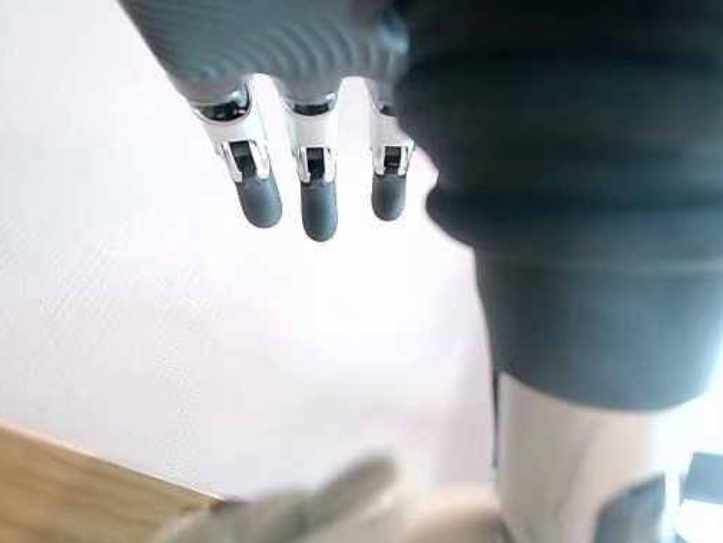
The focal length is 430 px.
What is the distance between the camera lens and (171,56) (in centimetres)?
7.7

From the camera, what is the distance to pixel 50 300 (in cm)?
10.5

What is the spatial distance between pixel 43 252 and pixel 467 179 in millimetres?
105

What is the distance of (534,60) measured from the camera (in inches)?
1.86

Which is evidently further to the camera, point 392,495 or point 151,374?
point 392,495

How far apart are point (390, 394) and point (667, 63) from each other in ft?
0.476

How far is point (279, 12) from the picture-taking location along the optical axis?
6.6 cm

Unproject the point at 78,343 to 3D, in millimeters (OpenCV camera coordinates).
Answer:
(-72, 18, 106)

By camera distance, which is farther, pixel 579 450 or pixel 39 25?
pixel 39 25

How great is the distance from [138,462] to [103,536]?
0.70 inches

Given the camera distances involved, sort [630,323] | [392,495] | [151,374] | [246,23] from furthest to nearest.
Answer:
[392,495] > [151,374] > [246,23] > [630,323]

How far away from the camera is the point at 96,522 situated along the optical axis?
95mm

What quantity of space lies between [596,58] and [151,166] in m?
0.121

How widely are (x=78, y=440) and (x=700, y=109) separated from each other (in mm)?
130

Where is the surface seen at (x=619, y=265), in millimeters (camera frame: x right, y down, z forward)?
(27, -1, 45)

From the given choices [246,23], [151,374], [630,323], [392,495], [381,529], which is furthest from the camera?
[392,495]

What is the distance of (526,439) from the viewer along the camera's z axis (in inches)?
2.40

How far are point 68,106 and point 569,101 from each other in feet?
0.418

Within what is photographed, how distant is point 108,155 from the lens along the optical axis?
0.398 feet

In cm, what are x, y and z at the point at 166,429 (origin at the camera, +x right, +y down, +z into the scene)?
(-5.3, 4.3, 11.4)

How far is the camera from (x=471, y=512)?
0.097 m

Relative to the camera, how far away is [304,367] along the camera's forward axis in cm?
14.7
